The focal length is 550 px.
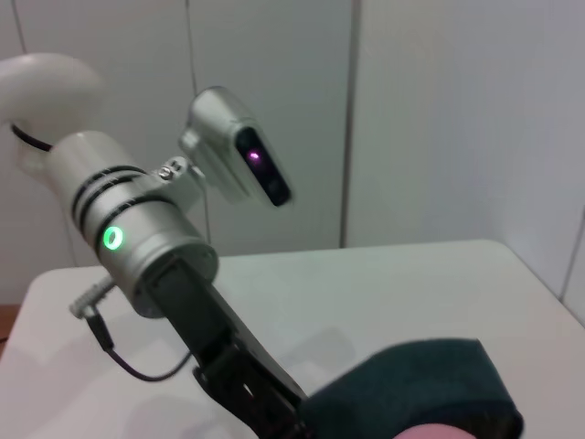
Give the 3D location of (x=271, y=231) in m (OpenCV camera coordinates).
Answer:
(-0.077, 0.030, 1.575)

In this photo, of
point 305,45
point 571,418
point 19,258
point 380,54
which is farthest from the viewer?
point 19,258

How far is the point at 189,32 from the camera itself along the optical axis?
1.309m

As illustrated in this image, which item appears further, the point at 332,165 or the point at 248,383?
the point at 332,165

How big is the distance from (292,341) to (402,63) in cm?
63.1

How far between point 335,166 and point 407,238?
0.456m

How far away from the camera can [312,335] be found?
585 mm

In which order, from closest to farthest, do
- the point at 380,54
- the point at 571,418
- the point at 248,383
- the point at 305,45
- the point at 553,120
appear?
the point at 248,383 < the point at 571,418 < the point at 553,120 < the point at 380,54 < the point at 305,45

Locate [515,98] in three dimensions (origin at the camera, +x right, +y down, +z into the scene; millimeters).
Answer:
(258, -147, 666)

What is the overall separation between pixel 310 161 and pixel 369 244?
0.956 feet

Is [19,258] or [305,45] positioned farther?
[19,258]

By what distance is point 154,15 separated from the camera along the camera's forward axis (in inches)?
50.71

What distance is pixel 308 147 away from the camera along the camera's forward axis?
1.450 m

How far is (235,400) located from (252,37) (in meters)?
1.140

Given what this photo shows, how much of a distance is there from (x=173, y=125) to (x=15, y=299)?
2.490 ft

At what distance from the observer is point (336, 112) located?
140.1 centimetres

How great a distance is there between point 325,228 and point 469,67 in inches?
33.50

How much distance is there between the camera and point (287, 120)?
1.413 metres

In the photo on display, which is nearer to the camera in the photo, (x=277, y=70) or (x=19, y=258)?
(x=277, y=70)

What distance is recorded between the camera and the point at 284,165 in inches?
58.01

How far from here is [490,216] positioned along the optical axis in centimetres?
75.3

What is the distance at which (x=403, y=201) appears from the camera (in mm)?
1070

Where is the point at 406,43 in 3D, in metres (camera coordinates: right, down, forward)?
(0.190, -0.314, 0.983)
